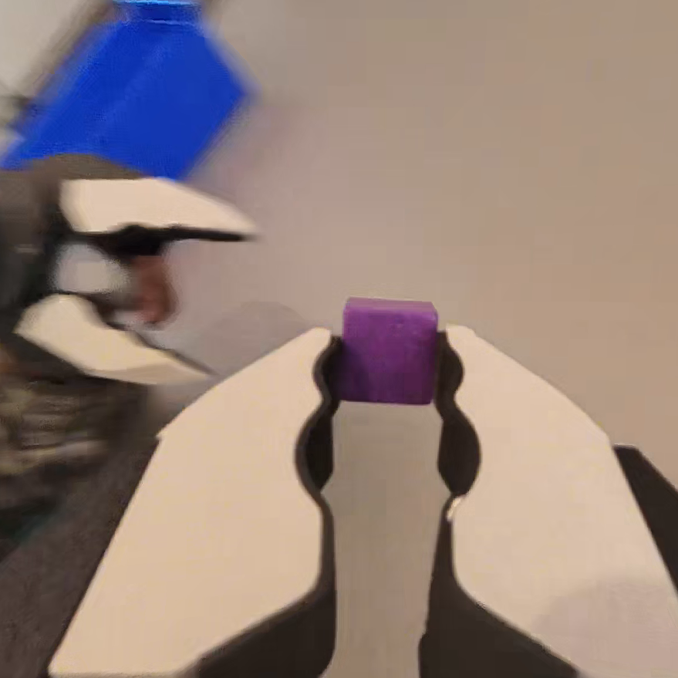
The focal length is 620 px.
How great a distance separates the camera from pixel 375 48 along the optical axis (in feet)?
1.901

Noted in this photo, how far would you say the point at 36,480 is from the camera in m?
0.473

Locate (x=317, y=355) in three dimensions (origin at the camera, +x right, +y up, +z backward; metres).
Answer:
(-0.003, -0.004, -0.116)

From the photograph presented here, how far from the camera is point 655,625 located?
6.3 cm

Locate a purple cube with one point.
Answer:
(387, 355)

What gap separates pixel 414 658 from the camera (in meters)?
0.280

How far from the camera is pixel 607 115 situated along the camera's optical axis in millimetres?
371

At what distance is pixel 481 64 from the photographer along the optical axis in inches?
18.52

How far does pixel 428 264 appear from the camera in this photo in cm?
40.3

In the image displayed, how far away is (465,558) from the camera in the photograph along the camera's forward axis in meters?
0.073
